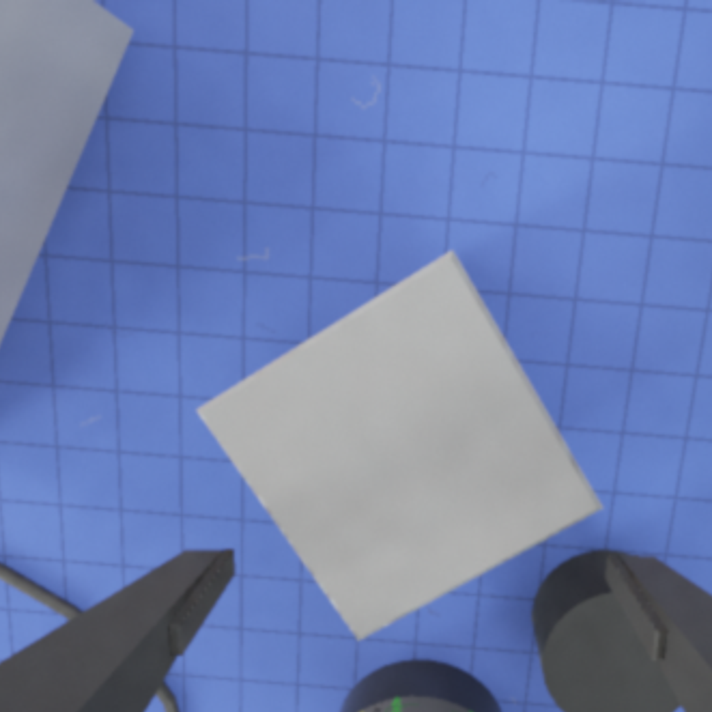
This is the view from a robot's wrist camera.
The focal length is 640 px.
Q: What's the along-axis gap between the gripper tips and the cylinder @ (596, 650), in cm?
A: approx. 1.0 centimeters
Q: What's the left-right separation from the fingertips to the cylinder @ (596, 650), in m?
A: right: 0.039 meters
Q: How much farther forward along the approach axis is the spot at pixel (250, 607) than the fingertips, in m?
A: approx. 0.035 meters
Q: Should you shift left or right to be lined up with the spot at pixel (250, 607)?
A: left
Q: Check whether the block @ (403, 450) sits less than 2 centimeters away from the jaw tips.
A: no
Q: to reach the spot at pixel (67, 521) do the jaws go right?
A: no
